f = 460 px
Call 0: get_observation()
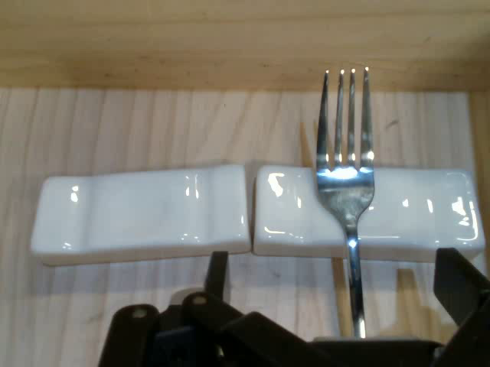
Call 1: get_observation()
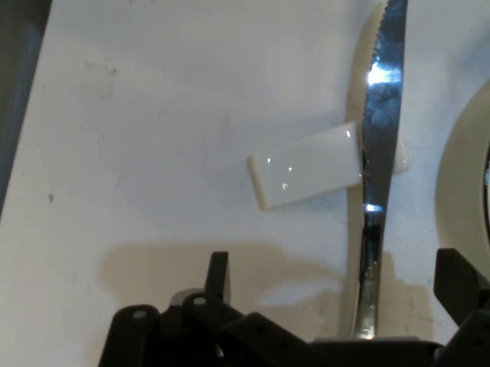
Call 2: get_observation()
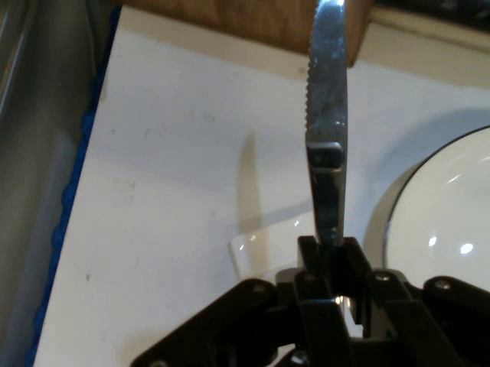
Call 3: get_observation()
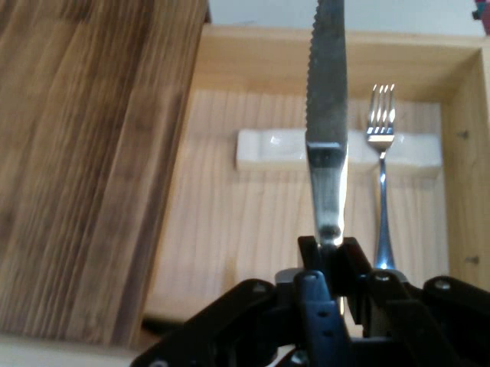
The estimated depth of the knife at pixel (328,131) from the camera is 15.5 cm.
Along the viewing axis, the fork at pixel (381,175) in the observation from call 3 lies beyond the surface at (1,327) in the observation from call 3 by 14.4 cm.
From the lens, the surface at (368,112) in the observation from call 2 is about 35.4 cm away.
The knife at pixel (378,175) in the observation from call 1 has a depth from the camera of 22.5 cm.
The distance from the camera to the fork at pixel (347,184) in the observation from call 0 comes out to 21.7 cm.
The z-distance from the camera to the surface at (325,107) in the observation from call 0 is 22.0 cm.
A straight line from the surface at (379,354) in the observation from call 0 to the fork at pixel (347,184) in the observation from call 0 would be 12.2 cm long.
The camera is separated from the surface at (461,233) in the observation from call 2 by 32.6 cm.
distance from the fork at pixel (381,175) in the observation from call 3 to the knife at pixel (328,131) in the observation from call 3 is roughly 34.7 cm
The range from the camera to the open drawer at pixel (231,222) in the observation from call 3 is 48.4 cm.
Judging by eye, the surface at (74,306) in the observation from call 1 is 25.1 cm from the camera.
